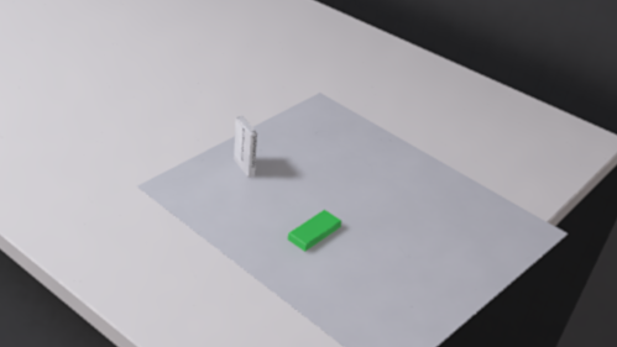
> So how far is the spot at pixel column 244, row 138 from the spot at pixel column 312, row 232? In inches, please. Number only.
5.7
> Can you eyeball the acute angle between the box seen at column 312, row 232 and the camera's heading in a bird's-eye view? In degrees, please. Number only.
38
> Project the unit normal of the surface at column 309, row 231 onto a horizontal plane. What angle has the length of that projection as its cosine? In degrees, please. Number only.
89
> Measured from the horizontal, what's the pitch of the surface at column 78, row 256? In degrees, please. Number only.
0
